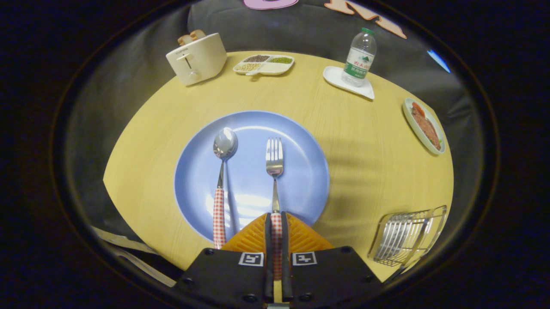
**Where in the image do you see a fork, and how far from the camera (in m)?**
(274, 159), 0.187 meters

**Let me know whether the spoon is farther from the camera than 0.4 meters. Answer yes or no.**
no

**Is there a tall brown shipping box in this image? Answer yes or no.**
no

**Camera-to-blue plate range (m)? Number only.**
0.198

